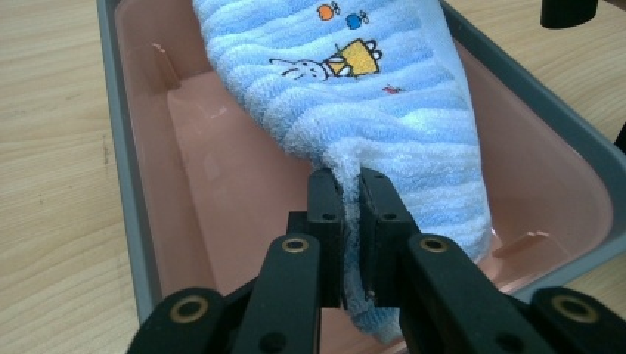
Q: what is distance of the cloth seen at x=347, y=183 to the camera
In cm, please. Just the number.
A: 10.2
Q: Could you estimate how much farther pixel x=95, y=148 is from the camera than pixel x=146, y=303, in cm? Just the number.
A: 14.3
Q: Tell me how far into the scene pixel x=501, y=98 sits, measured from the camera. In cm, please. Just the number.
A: 17.4
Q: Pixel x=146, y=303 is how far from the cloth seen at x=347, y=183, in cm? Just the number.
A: 7.2
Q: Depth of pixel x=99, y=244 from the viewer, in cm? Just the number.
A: 20.0
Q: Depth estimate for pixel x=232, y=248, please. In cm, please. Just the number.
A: 19.8
